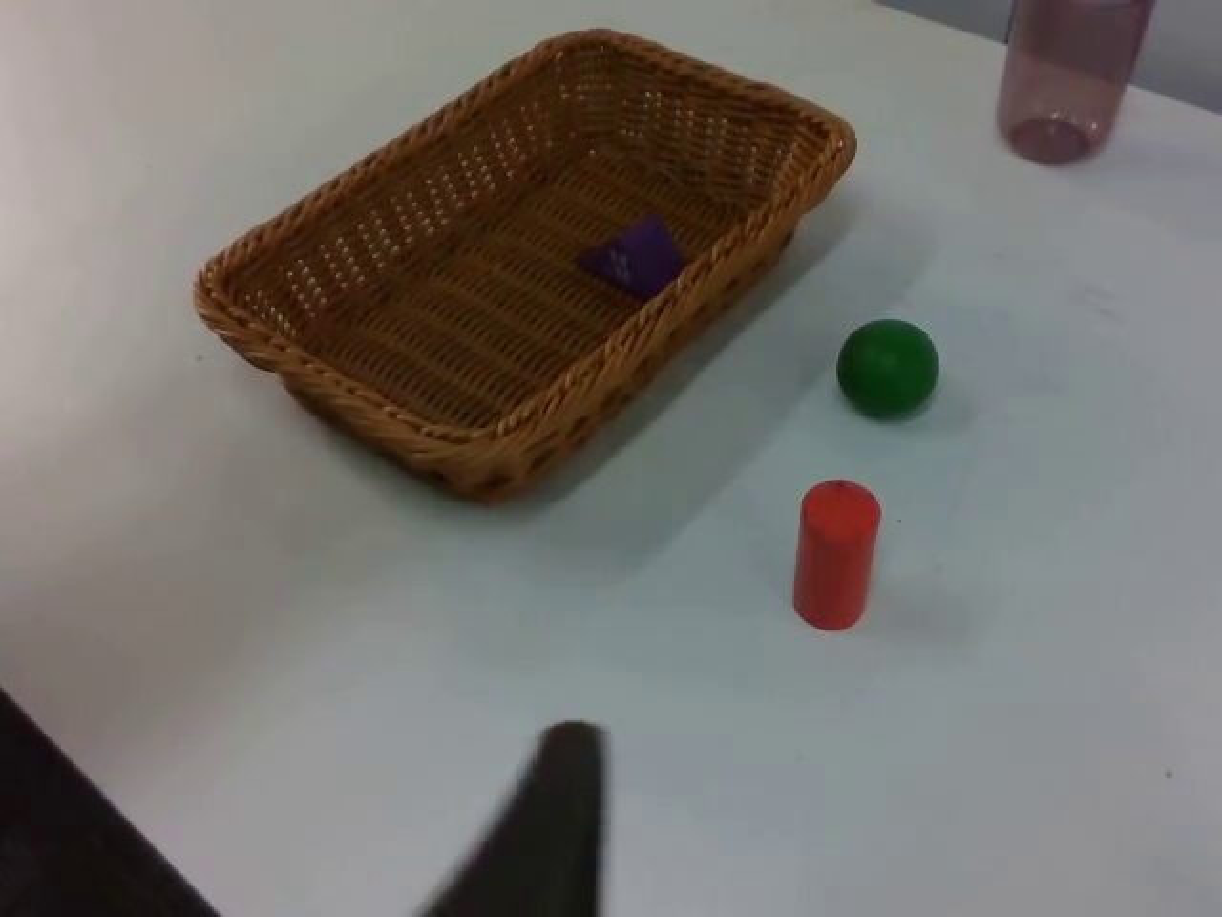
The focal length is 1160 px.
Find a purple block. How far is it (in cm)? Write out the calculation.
Location: (642, 258)
Opposite edges: (608, 280), (673, 243)
Size in pixels = √((673 - 608)² + (280 - 243)²) = 75 px
Real size ≈ 3.7 cm
Depth = focal length · real size / size in pixels = 1160 · 3.7 / 75 = 57.2 cm
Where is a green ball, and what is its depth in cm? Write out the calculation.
Location: (888, 358)
Opposite edges: (853, 332), (923, 402)
Size in pixels = √((923 - 853)² + (402 - 332)²) = 99 px
Real size ≈ 4.4 cm
Depth = focal length · real size / size in pixels = 1160 · 4.4 / 99 = 51.6 cm
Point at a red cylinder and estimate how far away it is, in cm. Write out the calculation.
Location: (842, 514)
Opposite edges: (799, 548), (871, 561)
Size in pixels = √((871 - 799)² + (561 - 548)²) = 73 px
Real size ≈ 2.6 cm
Depth = focal length · real size / size in pixels = 1160 · 2.6 / 73 = 41.3 cm
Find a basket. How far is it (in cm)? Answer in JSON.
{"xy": [417, 300], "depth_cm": 59.6}
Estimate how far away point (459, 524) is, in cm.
50.5
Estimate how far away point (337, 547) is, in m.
0.500
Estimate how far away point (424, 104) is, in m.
0.728
